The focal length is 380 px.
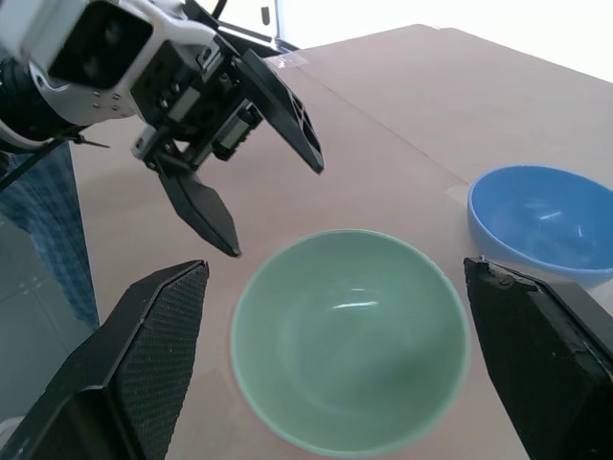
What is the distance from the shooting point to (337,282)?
0.27 meters

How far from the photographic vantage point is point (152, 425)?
68 mm

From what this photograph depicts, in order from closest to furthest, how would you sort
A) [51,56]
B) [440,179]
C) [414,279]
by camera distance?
[51,56] < [414,279] < [440,179]

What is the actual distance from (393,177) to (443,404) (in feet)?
0.92

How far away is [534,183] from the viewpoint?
0.35 metres

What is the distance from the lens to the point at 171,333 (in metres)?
0.08

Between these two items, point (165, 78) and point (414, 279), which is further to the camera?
point (414, 279)

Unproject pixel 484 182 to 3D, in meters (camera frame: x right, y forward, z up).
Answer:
(0.164, 0.337, 0.042)

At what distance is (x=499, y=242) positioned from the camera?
0.27 metres

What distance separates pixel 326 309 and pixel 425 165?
25.1 cm

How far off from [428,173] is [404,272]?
0.21m

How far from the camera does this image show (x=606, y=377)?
0.185ft

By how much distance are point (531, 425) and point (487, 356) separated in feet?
0.06

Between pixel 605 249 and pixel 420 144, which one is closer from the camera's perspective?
pixel 605 249

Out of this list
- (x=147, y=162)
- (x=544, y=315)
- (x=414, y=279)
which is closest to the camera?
(x=544, y=315)

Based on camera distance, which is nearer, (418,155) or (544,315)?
(544,315)

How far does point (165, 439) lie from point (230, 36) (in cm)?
18.2

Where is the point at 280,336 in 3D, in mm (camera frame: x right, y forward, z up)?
(-14, 248, -70)

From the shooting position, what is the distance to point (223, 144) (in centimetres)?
20.8

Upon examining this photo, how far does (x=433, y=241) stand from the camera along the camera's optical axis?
347 mm

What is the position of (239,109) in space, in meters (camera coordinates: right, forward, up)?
(-0.033, 0.202, 0.064)

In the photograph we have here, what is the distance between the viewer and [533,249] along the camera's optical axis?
12.93 inches
